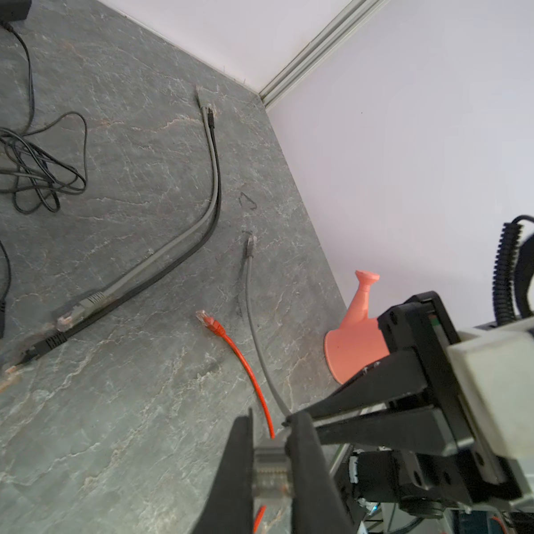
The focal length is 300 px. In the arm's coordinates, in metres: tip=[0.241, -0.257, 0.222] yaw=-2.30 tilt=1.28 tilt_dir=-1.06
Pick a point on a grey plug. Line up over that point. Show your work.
Grey plug: pixel (269, 466)
Going straight down, the gripper lands at: (37, 481)
Offset right in the picture ≈ -0.006 m (measured parallel to the ground, though from here the point appears right of the landing spot)
Offset up in the picture ≈ -0.008 m (measured parallel to the ground, though from here the point appears above the landing spot)
Picture right, in the arm's axes = (cos(yaw), sin(yaw)) = (cos(-2.30), sin(-2.30)) = (-0.666, -0.746)
Picture up, in the arm's axes = (-sin(yaw), cos(yaw)) = (0.746, -0.666)
Move = offset right * picture right + offset up * picture up = -0.006 * (-0.666, -0.746) + (-0.008) * (0.746, -0.666) = (-0.002, 0.010) m
Goal = tip + move = (0.241, -0.257) + (-0.002, 0.010) = (0.239, -0.247) m
Distance to move = sqrt((-0.002)^2 + 0.010^2) = 0.010 m
Lined up to begin with (within 0.02 m)? 0.010 < 0.02, so yes
